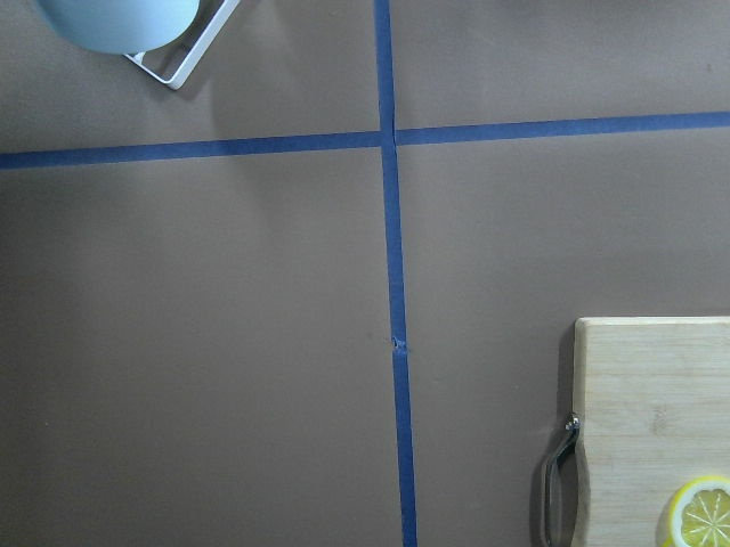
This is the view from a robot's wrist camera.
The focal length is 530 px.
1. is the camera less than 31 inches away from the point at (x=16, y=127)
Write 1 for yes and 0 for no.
1
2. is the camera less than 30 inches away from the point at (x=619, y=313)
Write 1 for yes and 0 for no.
1
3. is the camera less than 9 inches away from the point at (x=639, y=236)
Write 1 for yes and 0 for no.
0
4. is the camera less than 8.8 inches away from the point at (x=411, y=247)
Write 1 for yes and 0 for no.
0
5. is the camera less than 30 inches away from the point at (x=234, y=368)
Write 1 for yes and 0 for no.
1
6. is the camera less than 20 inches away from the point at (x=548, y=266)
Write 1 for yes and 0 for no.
1
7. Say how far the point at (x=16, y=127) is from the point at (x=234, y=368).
8.3 inches.
